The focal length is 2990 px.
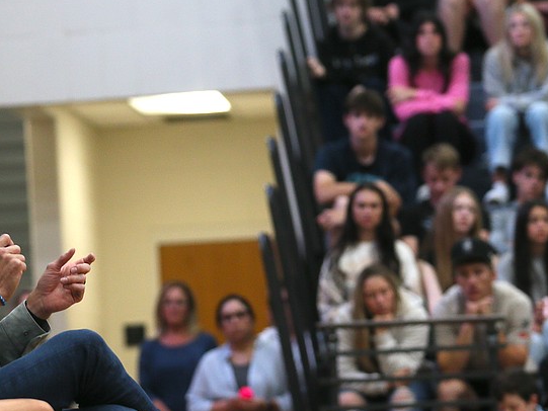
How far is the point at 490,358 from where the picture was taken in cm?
1124

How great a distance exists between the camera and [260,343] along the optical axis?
13068mm

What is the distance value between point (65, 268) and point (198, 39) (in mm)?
9255

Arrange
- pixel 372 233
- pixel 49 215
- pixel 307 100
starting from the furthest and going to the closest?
pixel 49 215 → pixel 307 100 → pixel 372 233

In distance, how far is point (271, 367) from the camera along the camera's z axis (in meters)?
12.8

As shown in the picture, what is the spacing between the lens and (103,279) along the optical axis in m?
20.2

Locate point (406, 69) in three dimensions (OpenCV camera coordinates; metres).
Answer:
(0.62, -0.64, 14.08)

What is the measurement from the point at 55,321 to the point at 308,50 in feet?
9.03

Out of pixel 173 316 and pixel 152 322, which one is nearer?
pixel 173 316

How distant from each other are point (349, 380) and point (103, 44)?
4.63 m

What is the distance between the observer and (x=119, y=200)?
20.4m

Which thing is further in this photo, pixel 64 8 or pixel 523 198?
pixel 64 8

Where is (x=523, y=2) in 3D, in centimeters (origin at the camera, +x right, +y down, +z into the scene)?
(121, -99, 1455)

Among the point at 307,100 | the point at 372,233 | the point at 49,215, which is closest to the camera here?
the point at 372,233

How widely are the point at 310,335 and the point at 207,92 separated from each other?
4493 mm

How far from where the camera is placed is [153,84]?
15.3 m

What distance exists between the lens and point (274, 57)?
15250 millimetres

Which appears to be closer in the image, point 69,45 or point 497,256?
point 497,256

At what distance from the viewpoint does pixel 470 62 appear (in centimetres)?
1504

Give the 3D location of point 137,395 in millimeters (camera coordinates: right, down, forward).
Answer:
(-273, 379, 5952)

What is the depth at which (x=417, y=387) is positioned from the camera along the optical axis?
11811 mm

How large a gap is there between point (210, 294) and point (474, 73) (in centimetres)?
580

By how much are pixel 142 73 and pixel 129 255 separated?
516cm
